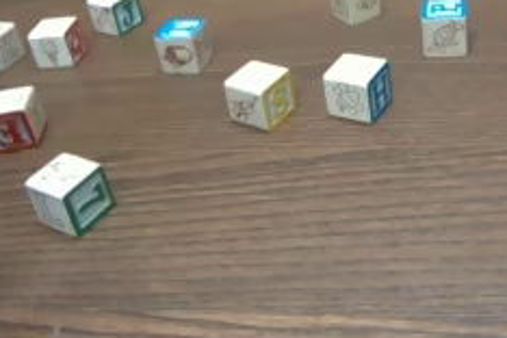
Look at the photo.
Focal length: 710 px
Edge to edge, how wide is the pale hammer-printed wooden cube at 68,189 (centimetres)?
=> About 4.5 centimetres.
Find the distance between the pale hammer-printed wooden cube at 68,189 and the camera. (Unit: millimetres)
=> About 365 millimetres.
